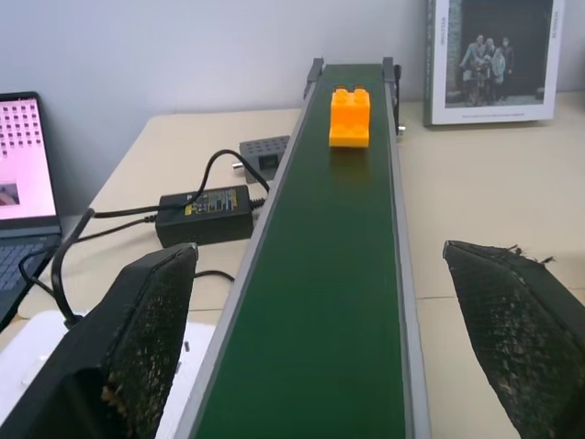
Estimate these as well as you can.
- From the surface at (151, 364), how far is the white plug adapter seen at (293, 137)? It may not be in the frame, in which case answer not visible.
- not visible
